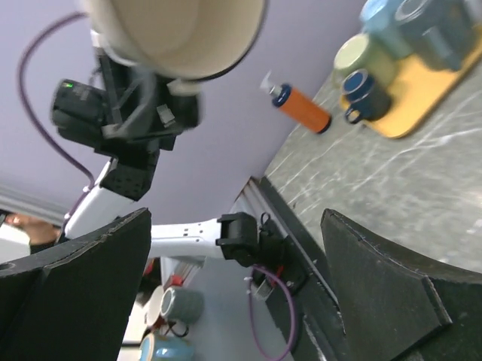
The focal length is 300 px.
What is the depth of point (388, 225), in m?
0.451
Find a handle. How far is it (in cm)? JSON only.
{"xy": [453, 60], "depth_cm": 42.9}
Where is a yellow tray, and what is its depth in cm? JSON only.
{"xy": [419, 88], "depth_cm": 50.2}
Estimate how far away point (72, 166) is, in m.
0.723
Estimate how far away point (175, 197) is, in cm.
83.1
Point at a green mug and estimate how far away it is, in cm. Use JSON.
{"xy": [362, 53], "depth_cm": 52.4}
